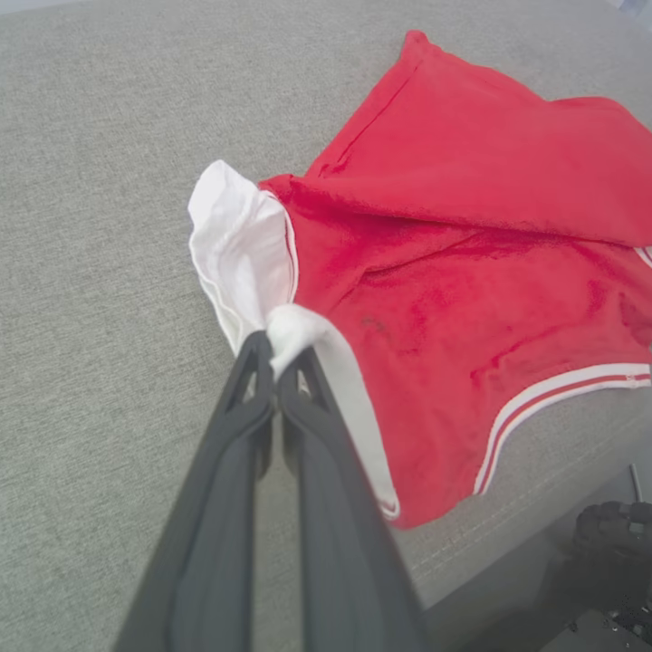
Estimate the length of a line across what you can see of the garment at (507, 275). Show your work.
Physical size ≈ 25.5 cm
Edges: (378, 82), (585, 392)
Size in pixels = √((585 - 378)² + (392 - 82)²) = 373 px
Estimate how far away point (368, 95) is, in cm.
33.2
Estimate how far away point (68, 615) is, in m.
0.174
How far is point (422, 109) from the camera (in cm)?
32.8
